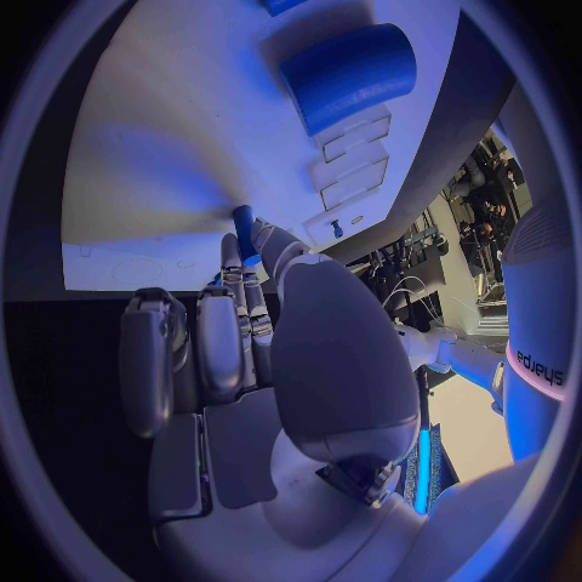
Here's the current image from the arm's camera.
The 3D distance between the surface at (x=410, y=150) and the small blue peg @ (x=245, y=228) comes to 19 centimeters.
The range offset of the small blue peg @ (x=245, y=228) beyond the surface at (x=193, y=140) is 5 centimeters.
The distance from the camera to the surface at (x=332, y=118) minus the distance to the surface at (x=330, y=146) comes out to -4 centimeters.
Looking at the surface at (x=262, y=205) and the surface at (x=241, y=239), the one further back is the surface at (x=262, y=205).
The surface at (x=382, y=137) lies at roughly 9 centimeters from the camera.
